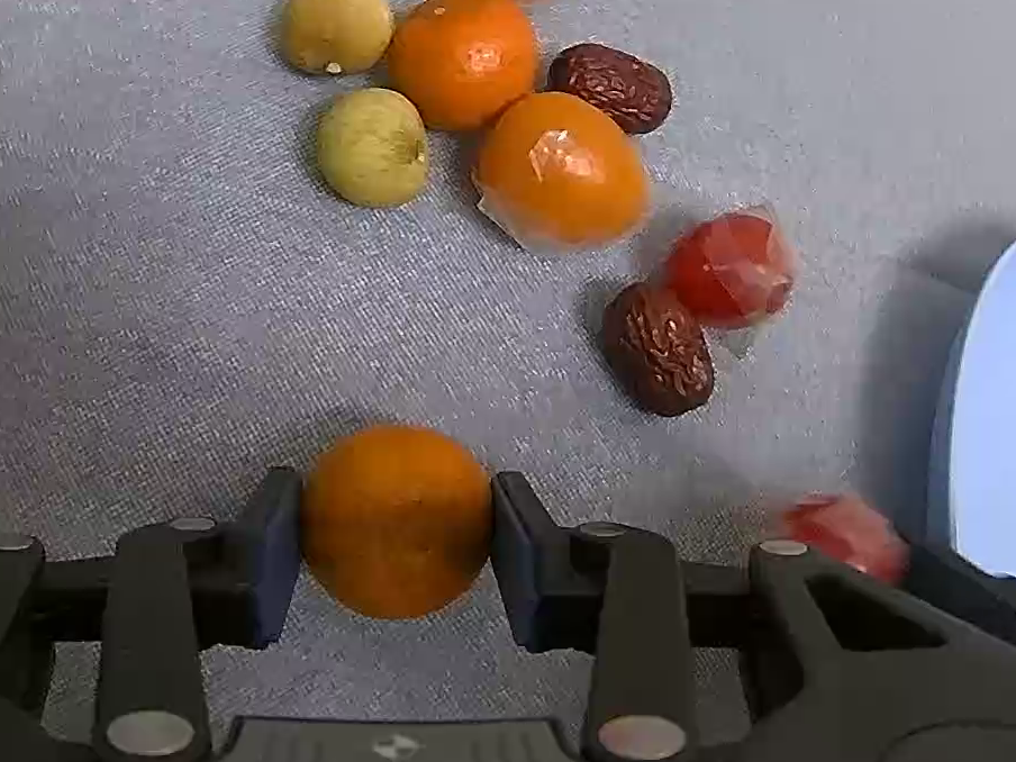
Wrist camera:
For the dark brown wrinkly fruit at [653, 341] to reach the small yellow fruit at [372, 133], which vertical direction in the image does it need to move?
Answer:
up
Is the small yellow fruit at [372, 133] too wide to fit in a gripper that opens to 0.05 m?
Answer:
no
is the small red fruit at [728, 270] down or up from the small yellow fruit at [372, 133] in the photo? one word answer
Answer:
down
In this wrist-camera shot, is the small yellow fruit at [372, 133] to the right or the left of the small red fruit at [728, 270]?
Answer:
left
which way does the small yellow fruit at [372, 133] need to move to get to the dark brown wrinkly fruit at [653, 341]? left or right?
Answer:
right
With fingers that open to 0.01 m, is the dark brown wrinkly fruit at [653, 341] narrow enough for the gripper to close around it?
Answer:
no
